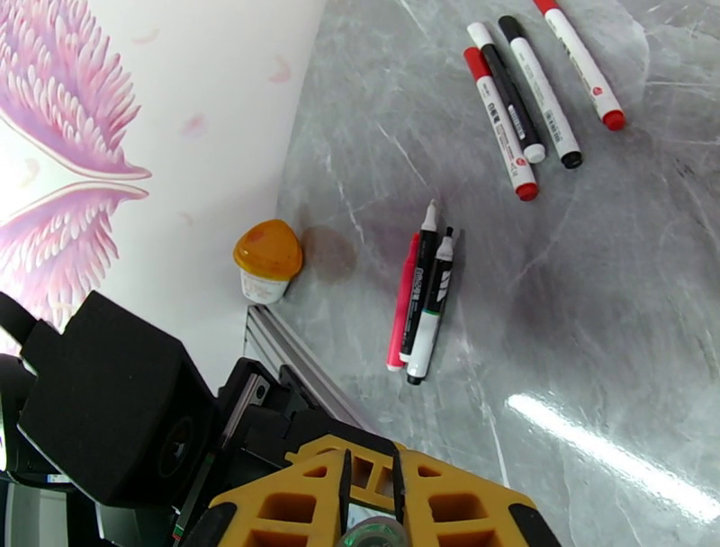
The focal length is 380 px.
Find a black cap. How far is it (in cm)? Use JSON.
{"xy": [513, 31], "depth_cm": 23.0}
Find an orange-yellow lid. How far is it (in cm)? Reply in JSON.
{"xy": [268, 251], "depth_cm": 49.9}
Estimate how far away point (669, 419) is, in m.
0.147
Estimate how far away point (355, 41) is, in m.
0.455
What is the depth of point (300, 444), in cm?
12.5
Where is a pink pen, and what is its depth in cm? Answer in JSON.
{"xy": [396, 365], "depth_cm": 33.1}
